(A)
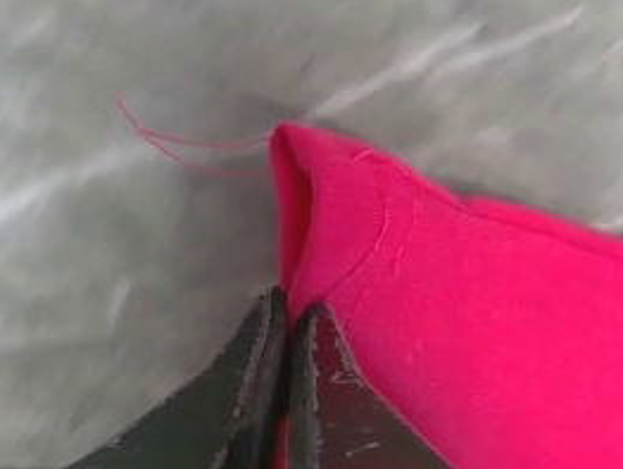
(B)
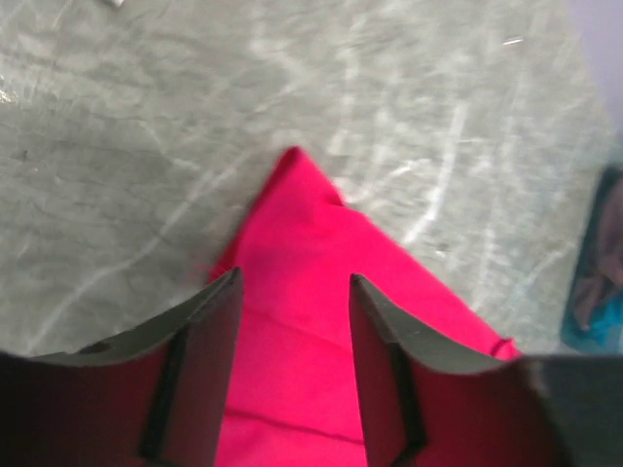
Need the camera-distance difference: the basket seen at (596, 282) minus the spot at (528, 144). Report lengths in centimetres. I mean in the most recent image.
The additional distance from the camera to the basket seen at (596, 282), beyond the spot at (528, 144), is 17.7cm.
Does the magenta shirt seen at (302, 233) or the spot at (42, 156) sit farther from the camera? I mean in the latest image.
As for the magenta shirt seen at (302, 233) and the spot at (42, 156), the farther away is the magenta shirt seen at (302, 233).
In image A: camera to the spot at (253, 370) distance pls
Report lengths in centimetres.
Seen from the camera, the spot at (253, 370) lies at a depth of 11.0cm.
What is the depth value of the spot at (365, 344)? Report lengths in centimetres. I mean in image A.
The depth at the spot at (365, 344) is 19.9cm.
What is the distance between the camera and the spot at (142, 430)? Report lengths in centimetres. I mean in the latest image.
The spot at (142, 430) sits 6.5cm from the camera.
